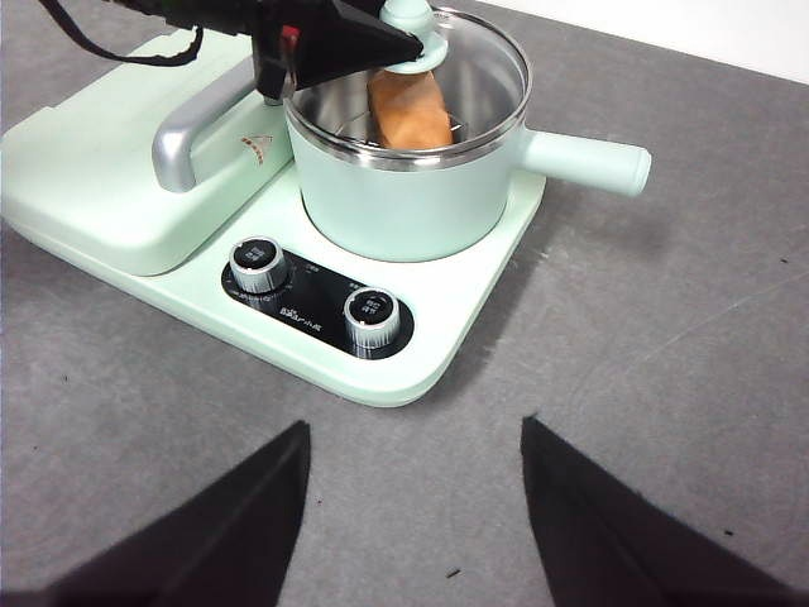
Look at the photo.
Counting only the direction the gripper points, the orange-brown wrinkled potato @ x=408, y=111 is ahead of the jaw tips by 27.0 cm.
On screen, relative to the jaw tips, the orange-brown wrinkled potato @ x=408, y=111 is higher.
